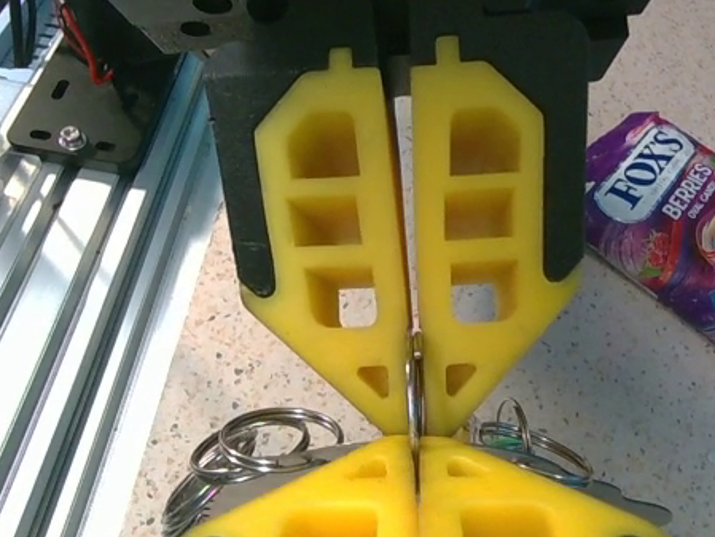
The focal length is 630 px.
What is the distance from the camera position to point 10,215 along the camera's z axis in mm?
334

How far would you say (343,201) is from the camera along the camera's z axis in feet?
0.31

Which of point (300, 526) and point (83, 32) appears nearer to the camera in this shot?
point (300, 526)

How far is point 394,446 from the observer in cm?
8.7

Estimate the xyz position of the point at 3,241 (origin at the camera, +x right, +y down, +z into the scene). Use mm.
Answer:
(-177, -14, 327)

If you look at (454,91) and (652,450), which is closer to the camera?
(454,91)

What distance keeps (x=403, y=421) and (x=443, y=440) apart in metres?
0.01

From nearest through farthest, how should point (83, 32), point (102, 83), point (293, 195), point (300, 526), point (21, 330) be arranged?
point (300, 526) → point (293, 195) → point (21, 330) → point (83, 32) → point (102, 83)

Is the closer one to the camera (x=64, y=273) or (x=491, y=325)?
(x=491, y=325)

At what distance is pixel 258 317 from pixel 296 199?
20mm

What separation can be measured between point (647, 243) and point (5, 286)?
1.118 feet

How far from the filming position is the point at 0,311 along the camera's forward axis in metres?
0.31

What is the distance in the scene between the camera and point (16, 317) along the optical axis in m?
0.31

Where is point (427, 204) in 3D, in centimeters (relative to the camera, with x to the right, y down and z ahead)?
(1.1, -1.0, 9.3)

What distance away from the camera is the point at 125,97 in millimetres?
372

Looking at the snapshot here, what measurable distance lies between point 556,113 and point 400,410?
5.2 cm

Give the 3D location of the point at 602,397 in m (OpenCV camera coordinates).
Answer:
(0.130, 0.069, 0.324)

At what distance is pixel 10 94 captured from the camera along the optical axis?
374mm

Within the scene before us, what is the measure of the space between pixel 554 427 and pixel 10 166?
1.051ft

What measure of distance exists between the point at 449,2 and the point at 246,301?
0.179ft

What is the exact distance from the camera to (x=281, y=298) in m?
0.10

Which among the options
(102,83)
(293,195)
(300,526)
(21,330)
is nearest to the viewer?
(300,526)

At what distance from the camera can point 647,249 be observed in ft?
1.14
